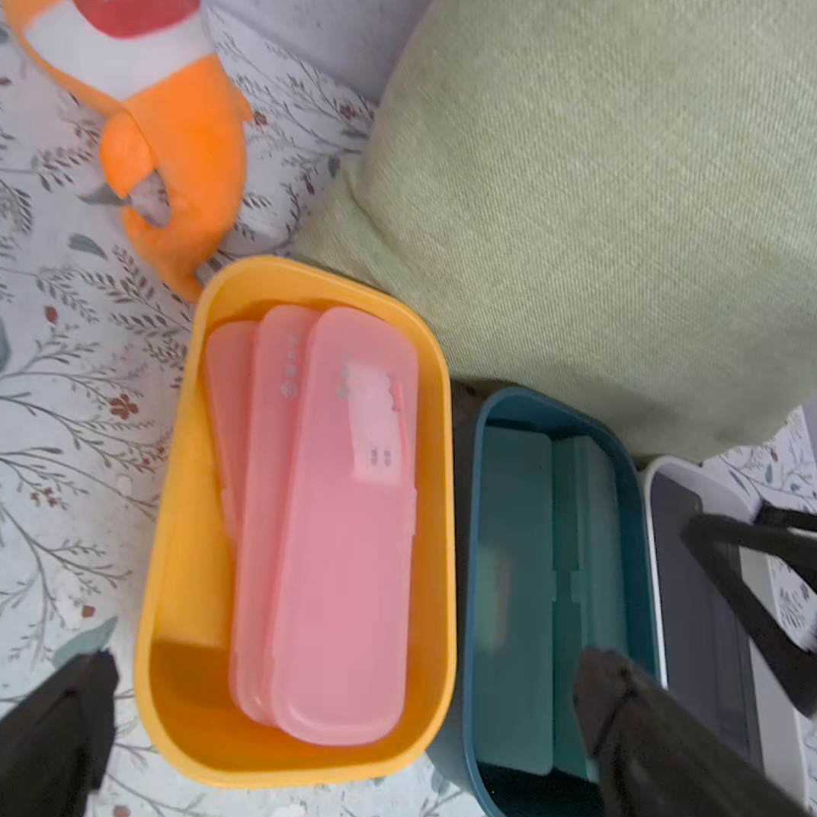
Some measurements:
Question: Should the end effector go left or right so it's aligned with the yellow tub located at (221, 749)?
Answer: Left.

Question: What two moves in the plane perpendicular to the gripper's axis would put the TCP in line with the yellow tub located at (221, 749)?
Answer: 60 mm to the left / 143 mm down.

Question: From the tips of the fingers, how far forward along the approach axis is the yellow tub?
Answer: About 71 mm.

